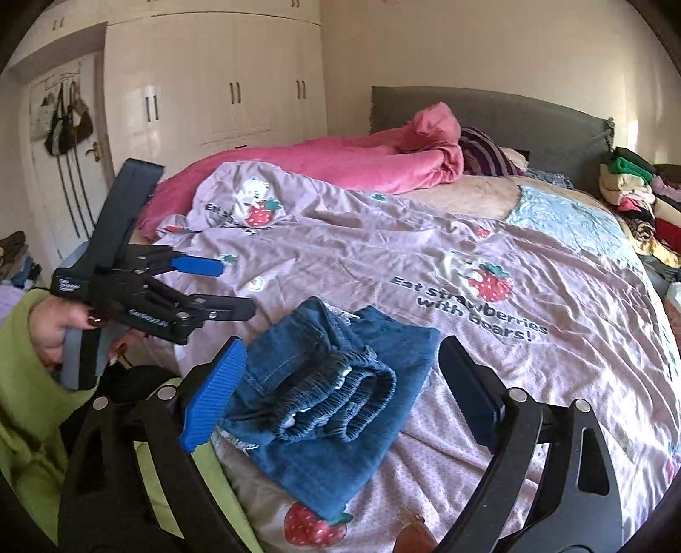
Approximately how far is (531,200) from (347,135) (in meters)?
2.288

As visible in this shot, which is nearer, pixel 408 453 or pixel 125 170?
pixel 125 170

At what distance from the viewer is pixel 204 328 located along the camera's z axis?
0.348 m

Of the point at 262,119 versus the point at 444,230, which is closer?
the point at 444,230

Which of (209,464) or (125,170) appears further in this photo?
(209,464)

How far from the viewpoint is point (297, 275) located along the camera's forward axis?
456 millimetres

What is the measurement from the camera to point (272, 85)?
80.71 inches

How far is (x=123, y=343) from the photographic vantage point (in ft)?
0.527

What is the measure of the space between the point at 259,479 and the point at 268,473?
0.026 metres

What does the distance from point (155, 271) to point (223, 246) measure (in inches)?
15.10

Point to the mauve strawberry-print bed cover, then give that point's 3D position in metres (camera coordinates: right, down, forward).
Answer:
[425,264], at (0.155, -0.013, 0.455)

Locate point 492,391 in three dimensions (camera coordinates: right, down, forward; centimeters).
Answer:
(5.3, 4.2, 7.3)

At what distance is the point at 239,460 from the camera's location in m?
0.197

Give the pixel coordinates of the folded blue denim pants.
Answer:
(332, 395)

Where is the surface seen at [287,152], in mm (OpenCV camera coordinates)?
(-197, -447, 900)

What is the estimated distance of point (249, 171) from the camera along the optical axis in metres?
0.688

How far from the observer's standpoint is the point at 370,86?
85.35 inches

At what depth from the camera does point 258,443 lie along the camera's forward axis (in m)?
0.195

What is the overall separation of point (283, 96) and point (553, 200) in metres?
2.506
